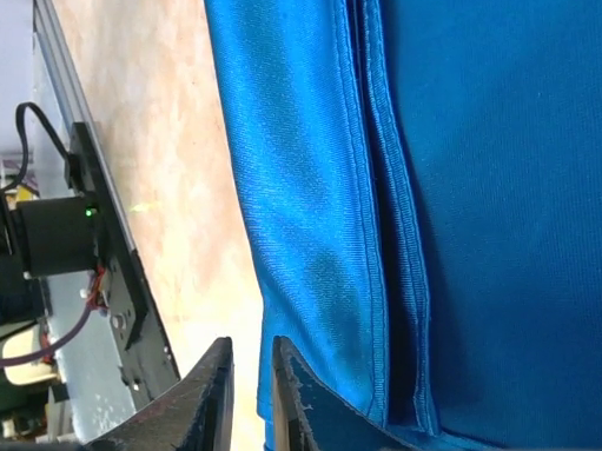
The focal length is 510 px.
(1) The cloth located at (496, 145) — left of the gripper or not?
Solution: No
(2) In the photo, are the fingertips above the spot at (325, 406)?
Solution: Yes.
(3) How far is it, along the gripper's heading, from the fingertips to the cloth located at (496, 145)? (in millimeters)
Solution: 13 millimeters.
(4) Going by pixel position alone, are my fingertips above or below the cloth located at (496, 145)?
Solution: Below.
